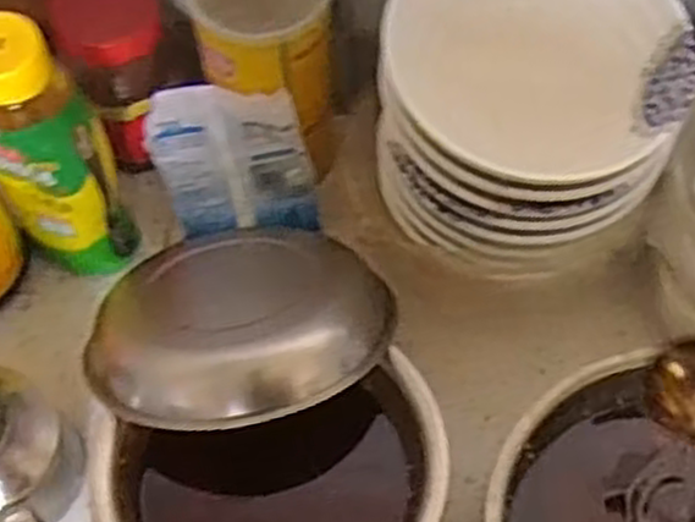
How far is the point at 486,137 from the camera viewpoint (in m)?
0.656

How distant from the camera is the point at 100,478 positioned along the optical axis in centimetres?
60.9

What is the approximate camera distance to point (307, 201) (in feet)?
2.488

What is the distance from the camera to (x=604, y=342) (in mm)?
754

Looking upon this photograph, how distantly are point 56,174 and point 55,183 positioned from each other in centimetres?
1.2

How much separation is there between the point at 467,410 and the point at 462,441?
26 mm

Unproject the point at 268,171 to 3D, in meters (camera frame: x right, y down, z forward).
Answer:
(-0.061, -0.068, 0.739)

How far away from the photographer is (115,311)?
2.198ft

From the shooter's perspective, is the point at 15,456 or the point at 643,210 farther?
the point at 643,210

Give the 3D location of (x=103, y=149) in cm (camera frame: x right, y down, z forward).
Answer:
(-16.9, -7.5, 66.4)

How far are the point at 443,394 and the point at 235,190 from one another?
0.230 m

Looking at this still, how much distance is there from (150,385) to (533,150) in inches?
12.32

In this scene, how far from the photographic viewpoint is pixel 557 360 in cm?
75.0

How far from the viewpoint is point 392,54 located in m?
0.610

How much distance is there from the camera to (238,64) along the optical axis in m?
0.680

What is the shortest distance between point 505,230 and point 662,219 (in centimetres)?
12.6

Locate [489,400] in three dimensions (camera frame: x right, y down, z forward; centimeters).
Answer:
(11.2, 11.0, 72.6)

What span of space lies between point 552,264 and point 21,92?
36.8 centimetres

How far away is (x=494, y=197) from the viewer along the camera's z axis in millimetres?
616
